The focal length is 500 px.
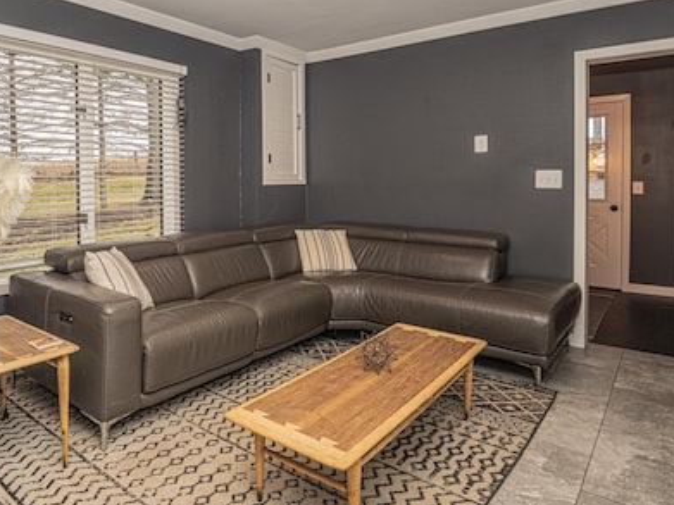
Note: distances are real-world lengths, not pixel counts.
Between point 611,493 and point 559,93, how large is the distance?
106 inches

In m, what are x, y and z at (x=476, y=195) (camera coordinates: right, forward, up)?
(1.14, 4.13, 0.47)

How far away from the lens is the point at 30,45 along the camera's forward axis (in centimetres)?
299

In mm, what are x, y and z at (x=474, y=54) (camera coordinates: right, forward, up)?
(1104, 3993, 1598)

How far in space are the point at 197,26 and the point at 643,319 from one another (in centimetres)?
458

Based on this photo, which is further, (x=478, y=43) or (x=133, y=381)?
(x=478, y=43)

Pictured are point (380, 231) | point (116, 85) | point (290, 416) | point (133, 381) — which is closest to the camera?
point (290, 416)

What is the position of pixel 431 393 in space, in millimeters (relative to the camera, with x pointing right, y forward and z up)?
(385, 2111, -572)

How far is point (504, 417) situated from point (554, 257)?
5.21ft

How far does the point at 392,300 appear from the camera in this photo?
11.9 feet

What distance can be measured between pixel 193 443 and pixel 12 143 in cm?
211

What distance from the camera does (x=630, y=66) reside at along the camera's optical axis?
517cm

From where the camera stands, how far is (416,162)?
14.5ft

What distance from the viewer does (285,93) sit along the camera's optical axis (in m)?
4.74

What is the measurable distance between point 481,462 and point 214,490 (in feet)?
3.76

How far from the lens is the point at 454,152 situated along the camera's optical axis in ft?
13.8

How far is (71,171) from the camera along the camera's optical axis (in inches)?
130

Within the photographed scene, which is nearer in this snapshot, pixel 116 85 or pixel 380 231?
pixel 116 85

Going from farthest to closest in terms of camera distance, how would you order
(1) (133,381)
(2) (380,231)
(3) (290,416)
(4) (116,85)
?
(2) (380,231) → (4) (116,85) → (1) (133,381) → (3) (290,416)

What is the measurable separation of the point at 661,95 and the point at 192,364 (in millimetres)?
5347

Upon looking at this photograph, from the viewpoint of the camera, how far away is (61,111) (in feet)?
10.5

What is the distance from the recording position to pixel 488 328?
3178 millimetres

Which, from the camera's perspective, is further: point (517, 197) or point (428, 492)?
point (517, 197)
